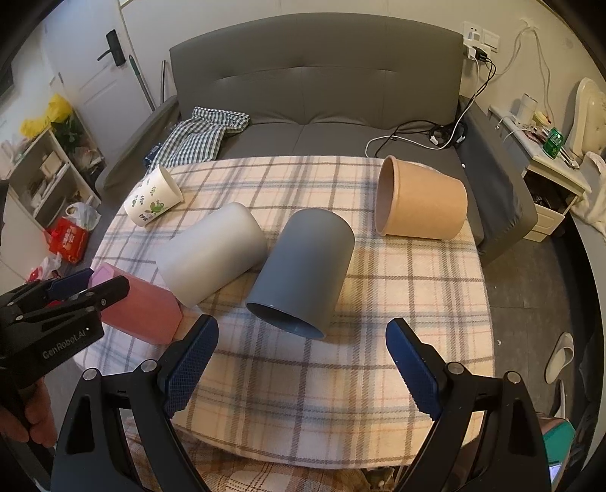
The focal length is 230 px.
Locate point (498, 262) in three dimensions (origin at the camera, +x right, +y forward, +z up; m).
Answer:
(0.834, 0.739, -0.033)

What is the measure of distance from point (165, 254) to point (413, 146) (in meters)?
0.792

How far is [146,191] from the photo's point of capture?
0.272 m

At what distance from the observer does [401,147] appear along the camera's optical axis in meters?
0.671

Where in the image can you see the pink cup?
(140, 307)

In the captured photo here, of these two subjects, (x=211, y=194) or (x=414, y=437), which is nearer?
(x=414, y=437)

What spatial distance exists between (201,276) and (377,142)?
72.1cm

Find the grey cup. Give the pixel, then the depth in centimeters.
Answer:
[303, 273], 17.3 centimeters

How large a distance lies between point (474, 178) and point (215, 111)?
0.998 m

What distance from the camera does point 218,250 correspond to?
0.199m

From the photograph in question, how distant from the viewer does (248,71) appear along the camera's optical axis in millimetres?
668

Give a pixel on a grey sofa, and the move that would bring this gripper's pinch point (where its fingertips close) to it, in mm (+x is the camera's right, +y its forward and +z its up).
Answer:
(322, 95), offset (70, 575, 616)

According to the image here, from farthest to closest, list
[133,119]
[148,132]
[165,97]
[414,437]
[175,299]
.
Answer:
[133,119], [165,97], [148,132], [175,299], [414,437]

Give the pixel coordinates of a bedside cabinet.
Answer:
(549, 178)

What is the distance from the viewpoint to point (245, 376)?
0.194 m

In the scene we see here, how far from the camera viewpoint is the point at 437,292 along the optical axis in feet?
0.720

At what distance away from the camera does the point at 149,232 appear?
0.304 m

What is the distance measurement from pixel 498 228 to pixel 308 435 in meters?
0.616

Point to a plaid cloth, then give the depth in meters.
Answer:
(398, 303), 0.219 meters

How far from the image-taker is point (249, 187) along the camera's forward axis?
1.075 feet

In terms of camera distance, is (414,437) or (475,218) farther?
(475,218)

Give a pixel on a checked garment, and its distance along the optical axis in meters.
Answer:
[197,136], 0.710 meters

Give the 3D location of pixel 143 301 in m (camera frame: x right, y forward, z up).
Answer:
(-0.144, 0.172, -0.043)
